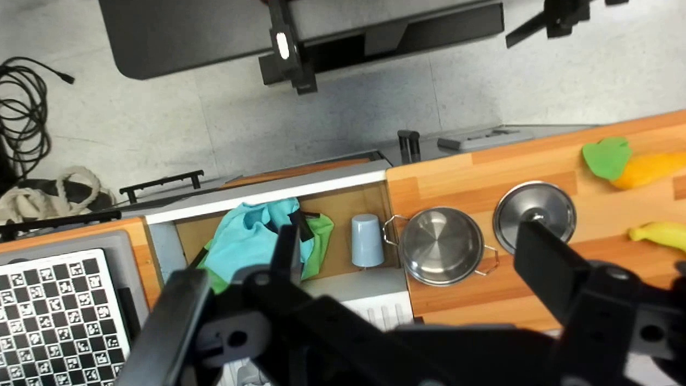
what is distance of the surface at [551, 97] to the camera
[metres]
about 0.996 metres

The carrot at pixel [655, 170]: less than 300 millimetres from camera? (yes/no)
no

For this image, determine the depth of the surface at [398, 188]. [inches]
about 19.0 inches

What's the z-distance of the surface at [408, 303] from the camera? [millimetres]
about 513 millimetres

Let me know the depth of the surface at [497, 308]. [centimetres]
about 50.3 centimetres

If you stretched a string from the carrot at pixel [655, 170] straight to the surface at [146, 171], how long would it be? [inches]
about 45.2 inches

